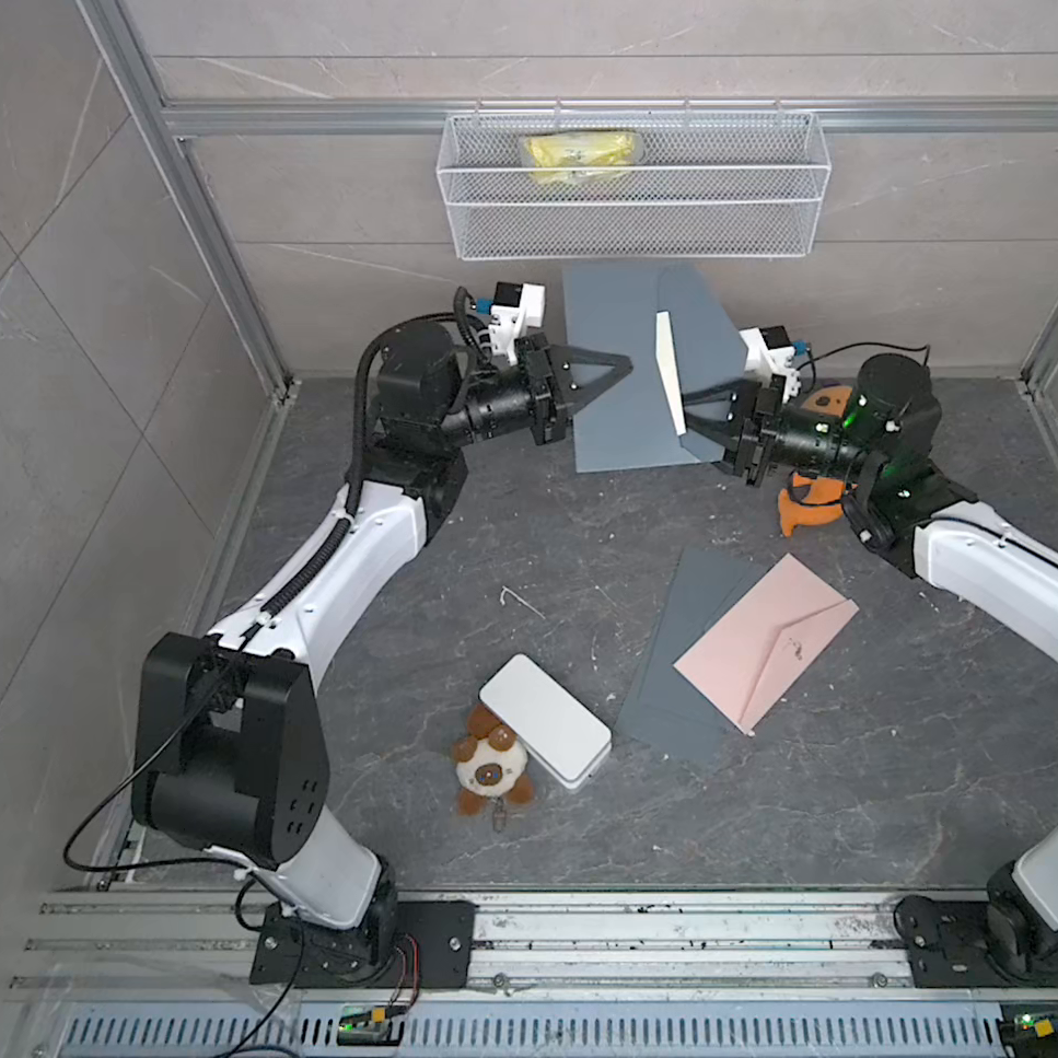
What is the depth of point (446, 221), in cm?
91.7
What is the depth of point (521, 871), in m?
0.798
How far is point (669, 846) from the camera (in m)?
0.809
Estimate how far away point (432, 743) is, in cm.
88.1
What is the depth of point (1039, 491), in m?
1.107
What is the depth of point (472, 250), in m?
0.972
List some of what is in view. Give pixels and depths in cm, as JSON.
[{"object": "grey envelope under pink", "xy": [666, 706], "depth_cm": 90.2}, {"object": "brown white dog plush", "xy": [492, 760], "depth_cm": 82.8}, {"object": "white rectangular box", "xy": [564, 733], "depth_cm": 83.3}, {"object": "aluminium base rail", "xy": [695, 975], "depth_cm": 74.3}, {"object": "white wire mesh basket", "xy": [556, 184], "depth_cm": 91.0}, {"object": "yellow packet in basket", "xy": [558, 157], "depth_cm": 85.4}]
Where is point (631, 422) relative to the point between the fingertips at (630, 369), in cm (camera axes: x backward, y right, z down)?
2.6, 0.1, 5.0
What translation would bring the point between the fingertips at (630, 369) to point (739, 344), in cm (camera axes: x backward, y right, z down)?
-1.4, 10.2, -2.5
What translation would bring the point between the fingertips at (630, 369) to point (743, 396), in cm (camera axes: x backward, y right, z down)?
3.8, 9.8, 2.8
